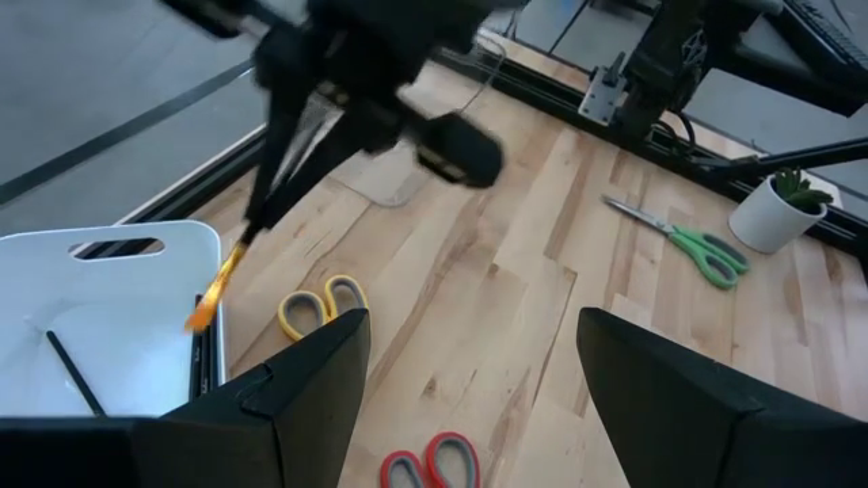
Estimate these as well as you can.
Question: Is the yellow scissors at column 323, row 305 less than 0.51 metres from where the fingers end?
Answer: Yes.

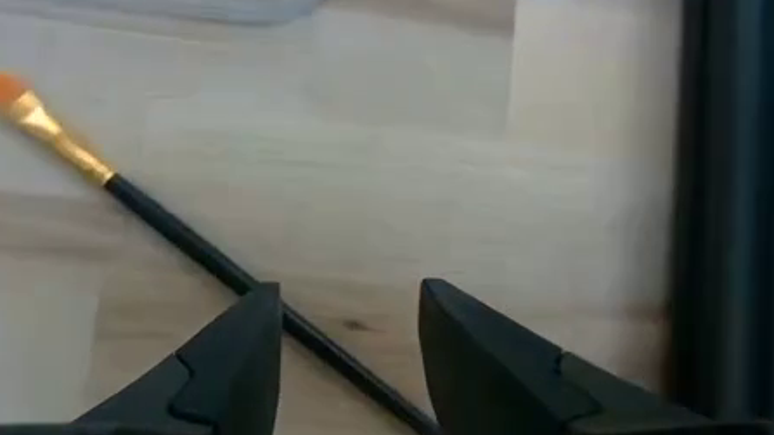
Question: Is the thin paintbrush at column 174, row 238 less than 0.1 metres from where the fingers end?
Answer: Yes.

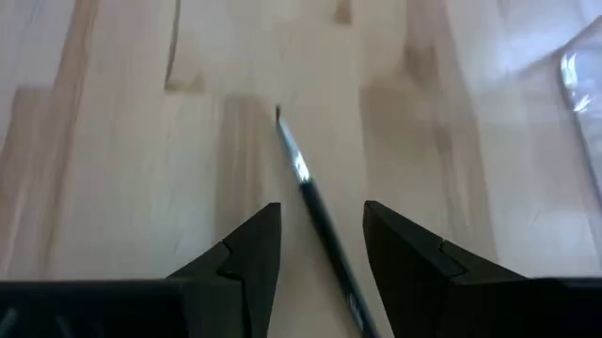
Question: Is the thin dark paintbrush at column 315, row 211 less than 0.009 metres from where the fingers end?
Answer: No.

